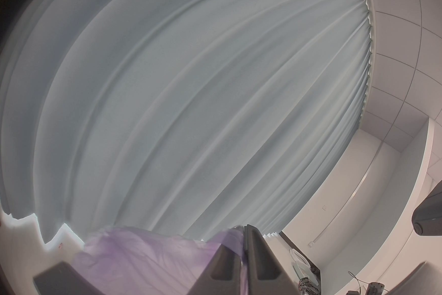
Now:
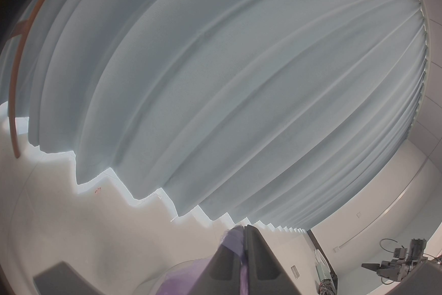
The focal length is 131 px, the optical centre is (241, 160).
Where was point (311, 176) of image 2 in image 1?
[253, 193]
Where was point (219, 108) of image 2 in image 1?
[125, 167]
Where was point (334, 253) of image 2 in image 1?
[309, 248]
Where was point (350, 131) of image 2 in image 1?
[282, 147]
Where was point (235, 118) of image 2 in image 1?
[150, 164]
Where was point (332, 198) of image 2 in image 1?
[291, 202]
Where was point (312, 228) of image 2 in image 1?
[282, 229]
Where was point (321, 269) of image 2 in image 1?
[298, 267]
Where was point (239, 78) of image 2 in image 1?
[129, 142]
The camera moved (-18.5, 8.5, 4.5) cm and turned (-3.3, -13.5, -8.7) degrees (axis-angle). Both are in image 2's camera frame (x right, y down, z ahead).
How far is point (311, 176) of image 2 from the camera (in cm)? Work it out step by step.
Same point in image 1: (253, 193)
Lens distortion: too large to triangulate
Depth by eye ≈ 71.6 cm
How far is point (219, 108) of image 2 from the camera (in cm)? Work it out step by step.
Same point in image 1: (125, 167)
Lens distortion: too large to triangulate
Depth by eye ≈ 30.3 cm
